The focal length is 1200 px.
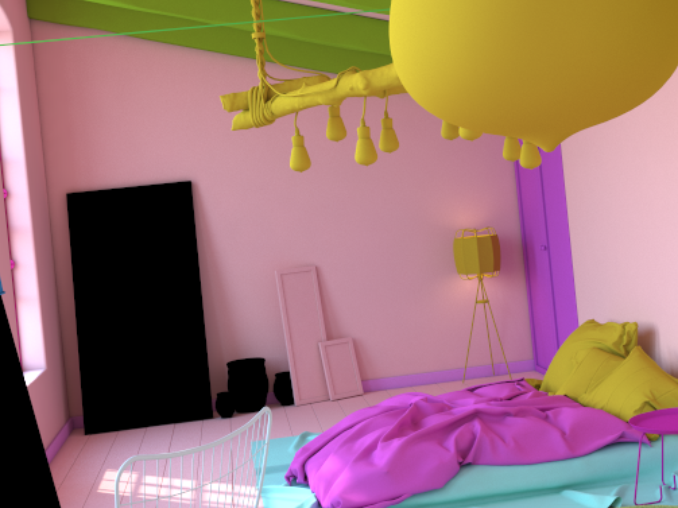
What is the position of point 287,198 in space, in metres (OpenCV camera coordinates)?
(-0.49, -0.53, 11.56)

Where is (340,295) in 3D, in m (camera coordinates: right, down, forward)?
(0.02, 0.40, 11.64)

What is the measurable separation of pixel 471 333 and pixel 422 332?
1.75 feet

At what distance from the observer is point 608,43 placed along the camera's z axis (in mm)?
356

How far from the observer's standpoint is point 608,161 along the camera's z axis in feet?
29.1

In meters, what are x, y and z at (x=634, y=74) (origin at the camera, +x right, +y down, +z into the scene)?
(0.09, -0.06, 0.37)

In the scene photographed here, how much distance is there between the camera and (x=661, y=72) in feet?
1.24

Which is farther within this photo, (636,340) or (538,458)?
(636,340)

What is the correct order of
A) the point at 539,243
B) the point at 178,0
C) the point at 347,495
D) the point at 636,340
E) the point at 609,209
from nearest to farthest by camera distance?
the point at 347,495 < the point at 636,340 < the point at 609,209 < the point at 178,0 < the point at 539,243

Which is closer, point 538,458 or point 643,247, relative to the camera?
point 538,458

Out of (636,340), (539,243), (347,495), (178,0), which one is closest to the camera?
(347,495)

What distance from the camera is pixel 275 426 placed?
34.1 feet

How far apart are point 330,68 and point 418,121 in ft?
3.33

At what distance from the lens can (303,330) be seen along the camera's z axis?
11.4 m

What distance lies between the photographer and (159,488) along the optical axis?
8.55 meters

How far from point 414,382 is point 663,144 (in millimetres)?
4668

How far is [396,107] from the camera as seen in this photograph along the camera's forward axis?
458 inches

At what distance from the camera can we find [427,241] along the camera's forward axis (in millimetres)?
11709

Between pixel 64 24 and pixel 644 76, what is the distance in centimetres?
1145

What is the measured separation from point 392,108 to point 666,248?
4318 mm

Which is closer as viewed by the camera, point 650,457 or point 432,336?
point 650,457

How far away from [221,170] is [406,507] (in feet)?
17.0

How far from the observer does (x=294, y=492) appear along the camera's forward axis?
26.0 ft
